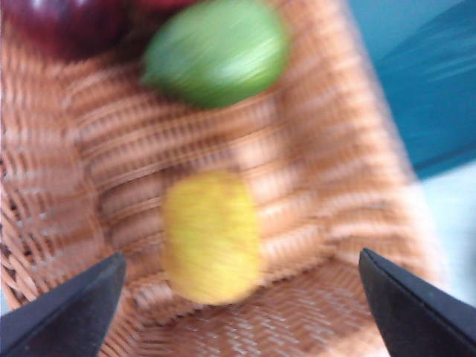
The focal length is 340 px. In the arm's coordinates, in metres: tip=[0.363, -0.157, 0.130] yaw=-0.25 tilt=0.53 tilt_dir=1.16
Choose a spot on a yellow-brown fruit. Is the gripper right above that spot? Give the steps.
Yellow-brown fruit: pixel (212, 238)
Going straight down, the gripper lands at: (237, 252)
Error right in the image ~ -0.012 m
Error up in the image ~ 0.007 m
Image right, in the arm's axes = (cos(yaw), sin(yaw)) = (cos(-0.25), sin(-0.25)) = (0.969, -0.247)
Image up, in the arm's axes = (-sin(yaw), cos(yaw)) = (0.247, 0.969)
Move = error right * image right + error up * image up = -0.012 * (0.969, -0.247) + 0.007 * (0.247, 0.969) = (-0.010, 0.010) m
New position = tip + move = (0.363, -0.157) + (-0.010, 0.010) = (0.353, -0.147) m
Distance to move = sqrt((-0.010)**2 + 0.010**2) = 0.014 m
Lined up (within 0.02 m)? 0.014 < 0.02, so yes
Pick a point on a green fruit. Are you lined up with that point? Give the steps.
Green fruit: pixel (216, 52)
Going straight down, the gripper lands at: (237, 252)
Error right in the image ~ -0.010 m
Error up in the image ~ 0.105 m
Image right, in the arm's axes = (cos(yaw), sin(yaw)) = (cos(-0.25), sin(-0.25)) = (0.969, -0.247)
Image up, in the arm's axes = (-sin(yaw), cos(yaw)) = (0.247, 0.969)
Move = error right * image right + error up * image up = -0.010 * (0.969, -0.247) + 0.105 * (0.247, 0.969) = (0.016, 0.104) m
New position = tip + move = (0.363, -0.157) + (0.016, 0.104) = (0.379, -0.053) m
Distance to move = sqrt(0.016**2 + 0.104**2) = 0.105 m
Lined up (within 0.02 m)? 0.105 >= 0.02, so no
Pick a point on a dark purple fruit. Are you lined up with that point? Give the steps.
Dark purple fruit: pixel (68, 25)
Going straight down, the gripper lands at: (237, 252)
Error right in the image ~ -0.086 m
Error up in the image ~ 0.115 m
Image right, in the arm's axes = (cos(yaw), sin(yaw)) = (cos(-0.25), sin(-0.25)) = (0.969, -0.247)
Image up, in the arm's axes = (-sin(yaw), cos(yaw)) = (0.247, 0.969)
Move = error right * image right + error up * image up = -0.086 * (0.969, -0.247) + 0.115 * (0.247, 0.969) = (-0.055, 0.133) m
New position = tip + move = (0.363, -0.157) + (-0.055, 0.133) = (0.308, -0.024) m
Distance to move = sqrt((-0.055)**2 + 0.133**2) = 0.144 m
Lined up (within 0.02 m)? 0.144 >= 0.02, so no
